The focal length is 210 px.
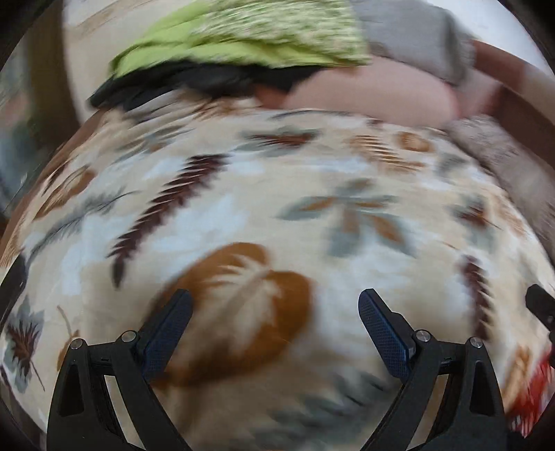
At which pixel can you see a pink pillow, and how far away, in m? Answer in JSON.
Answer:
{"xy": [375, 93], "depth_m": 0.469}

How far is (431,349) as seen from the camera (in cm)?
5.5

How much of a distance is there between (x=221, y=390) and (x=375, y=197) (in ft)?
0.874

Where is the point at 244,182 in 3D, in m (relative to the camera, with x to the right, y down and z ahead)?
(-0.040, -0.059, 0.254)

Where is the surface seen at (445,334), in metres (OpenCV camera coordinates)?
(0.156, 0.096, 0.133)

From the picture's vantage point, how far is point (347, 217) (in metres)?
0.228

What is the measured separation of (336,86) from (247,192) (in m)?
0.454

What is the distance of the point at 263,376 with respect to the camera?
11.8cm

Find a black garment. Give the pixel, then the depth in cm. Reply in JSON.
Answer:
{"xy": [180, 83], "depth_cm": 37.6}

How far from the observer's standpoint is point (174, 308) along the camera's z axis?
88 mm

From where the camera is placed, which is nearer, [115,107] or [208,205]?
[208,205]

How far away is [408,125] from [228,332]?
71.6 cm

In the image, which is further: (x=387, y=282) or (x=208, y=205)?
(x=208, y=205)

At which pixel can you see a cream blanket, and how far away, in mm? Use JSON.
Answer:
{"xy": [277, 194], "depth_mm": 244}

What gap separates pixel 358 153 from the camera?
329 mm

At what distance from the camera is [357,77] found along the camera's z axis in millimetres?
448

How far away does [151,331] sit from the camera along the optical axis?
6.9 centimetres

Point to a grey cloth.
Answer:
(409, 31)

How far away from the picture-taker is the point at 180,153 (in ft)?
0.943

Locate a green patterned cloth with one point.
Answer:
(242, 35)

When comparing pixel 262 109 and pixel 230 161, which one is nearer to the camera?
pixel 230 161

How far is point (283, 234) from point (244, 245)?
0.039m
